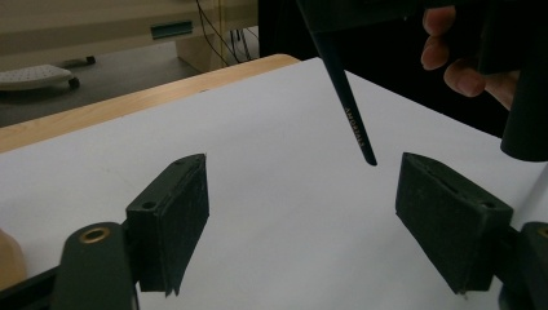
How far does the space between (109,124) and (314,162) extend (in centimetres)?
27.1

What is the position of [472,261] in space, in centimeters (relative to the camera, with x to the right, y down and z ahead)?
(4.7, 2.5, 6.6)

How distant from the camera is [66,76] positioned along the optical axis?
1510 millimetres

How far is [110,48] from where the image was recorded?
1.249 m

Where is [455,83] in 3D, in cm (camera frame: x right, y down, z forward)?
(9.5, -3.8, 14.6)

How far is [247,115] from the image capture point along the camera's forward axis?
40.3 centimetres

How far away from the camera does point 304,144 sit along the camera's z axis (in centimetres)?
36.0

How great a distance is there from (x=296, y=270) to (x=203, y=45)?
1.710 m

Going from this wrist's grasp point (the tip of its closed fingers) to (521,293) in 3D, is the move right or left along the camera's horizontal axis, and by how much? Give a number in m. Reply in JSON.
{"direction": "right", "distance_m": 0.043}

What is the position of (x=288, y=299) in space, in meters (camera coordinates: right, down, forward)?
(0.011, 0.110, 0.213)

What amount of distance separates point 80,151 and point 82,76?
1.750m

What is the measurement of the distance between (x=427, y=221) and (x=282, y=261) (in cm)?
17.4

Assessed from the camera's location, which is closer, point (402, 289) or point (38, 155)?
point (402, 289)

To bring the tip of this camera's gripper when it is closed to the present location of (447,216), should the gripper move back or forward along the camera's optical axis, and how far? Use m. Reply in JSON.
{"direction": "back", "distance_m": 0.040}

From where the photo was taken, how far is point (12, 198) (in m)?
0.268

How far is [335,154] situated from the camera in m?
0.348

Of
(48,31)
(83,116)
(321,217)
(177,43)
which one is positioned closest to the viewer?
(321,217)

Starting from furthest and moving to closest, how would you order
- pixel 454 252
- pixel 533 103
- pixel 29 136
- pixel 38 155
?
pixel 29 136, pixel 38 155, pixel 533 103, pixel 454 252

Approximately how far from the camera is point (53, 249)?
231 millimetres

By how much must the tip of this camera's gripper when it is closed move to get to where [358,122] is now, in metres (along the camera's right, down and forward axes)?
(0.030, -0.023, 0.018)

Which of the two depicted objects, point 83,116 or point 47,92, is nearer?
point 83,116

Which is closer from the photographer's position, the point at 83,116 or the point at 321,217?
the point at 321,217

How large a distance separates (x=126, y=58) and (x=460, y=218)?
226.9 centimetres

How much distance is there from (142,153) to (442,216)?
0.324 metres

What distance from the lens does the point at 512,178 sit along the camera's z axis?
331 millimetres

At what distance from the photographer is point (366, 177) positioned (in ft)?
1.050

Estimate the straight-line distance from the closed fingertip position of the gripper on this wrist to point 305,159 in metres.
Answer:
0.225
